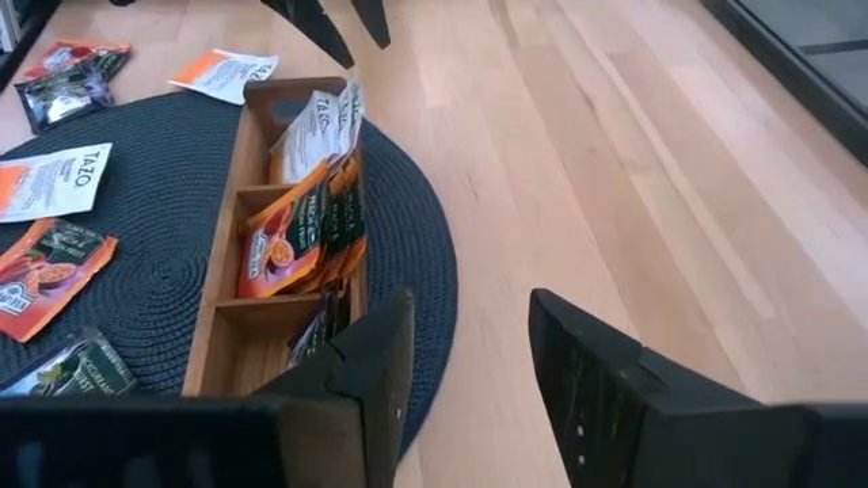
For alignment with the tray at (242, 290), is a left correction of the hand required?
yes

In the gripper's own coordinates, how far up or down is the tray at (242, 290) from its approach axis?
down by 55 mm

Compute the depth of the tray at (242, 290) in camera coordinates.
about 241 mm

